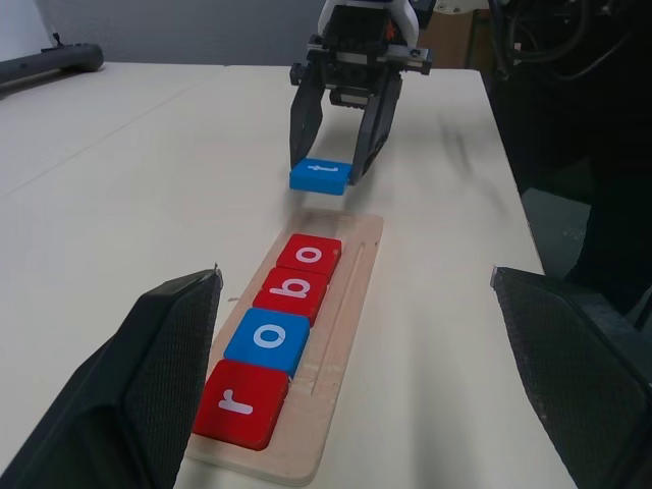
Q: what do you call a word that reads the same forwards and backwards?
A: it's called a palindrome, like "level".
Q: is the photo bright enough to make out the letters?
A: yes, the lighting is bright and even enough to read the white letters clearly.
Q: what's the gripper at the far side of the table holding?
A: it's holding a blue tile with a white letter t on it.
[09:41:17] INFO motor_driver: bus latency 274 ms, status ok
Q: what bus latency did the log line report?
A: 274 ms
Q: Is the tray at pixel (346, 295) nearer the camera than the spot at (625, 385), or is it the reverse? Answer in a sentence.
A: Comparing the tray at pixel (346, 295) and the spot at (625, 385), the smaller distance from the camera belongs to the spot at (625, 385).
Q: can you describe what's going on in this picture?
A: a pale tabletop has a wooden tray on it with red and blue letter tiles lined up inside. across the table another robot gripper is holding up a blue tile near the end of the tray. the dark fingers of the near gripper show at the left and right edges.
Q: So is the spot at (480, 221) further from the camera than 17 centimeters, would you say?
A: yes
